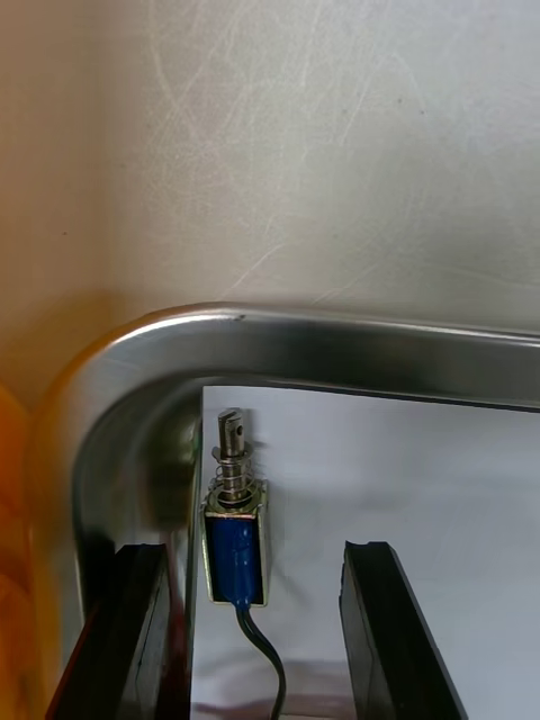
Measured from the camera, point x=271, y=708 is 0.141 metres away.
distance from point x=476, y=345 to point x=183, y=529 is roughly 0.087 metres
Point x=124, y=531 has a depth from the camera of 0.100 metres.
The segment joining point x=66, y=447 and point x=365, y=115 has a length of 0.084 metres.
